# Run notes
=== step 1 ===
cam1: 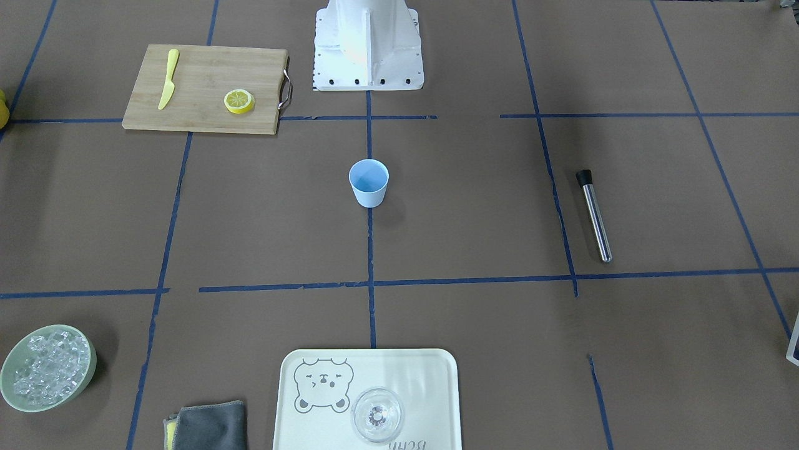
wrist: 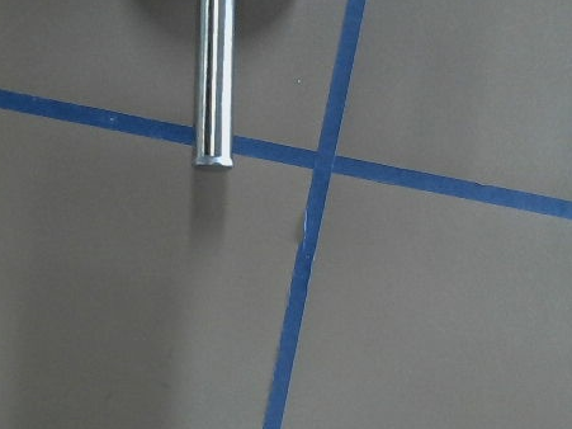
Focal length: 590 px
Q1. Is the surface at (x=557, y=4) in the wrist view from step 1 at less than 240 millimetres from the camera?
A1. No.

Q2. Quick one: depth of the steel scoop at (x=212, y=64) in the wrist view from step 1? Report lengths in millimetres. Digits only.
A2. 271

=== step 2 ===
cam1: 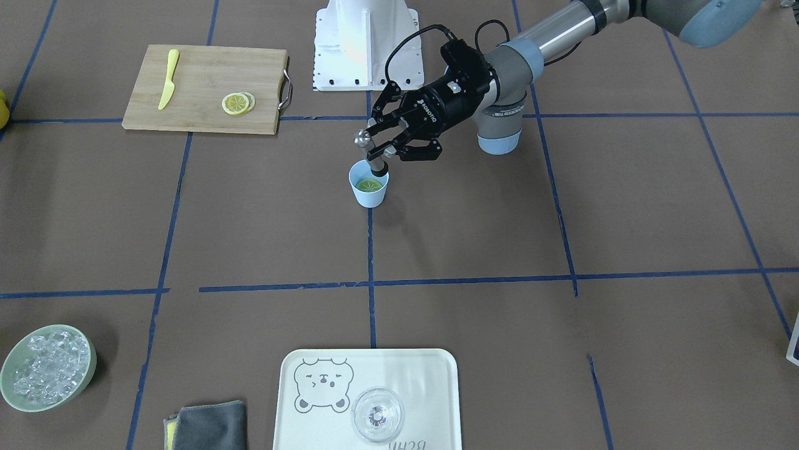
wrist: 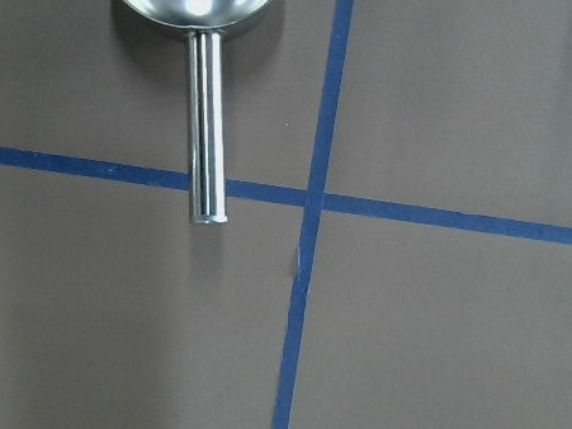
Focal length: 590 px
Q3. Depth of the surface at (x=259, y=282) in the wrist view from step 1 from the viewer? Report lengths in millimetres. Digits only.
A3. 324

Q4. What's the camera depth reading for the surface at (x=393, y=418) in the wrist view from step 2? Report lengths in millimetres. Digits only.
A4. 353

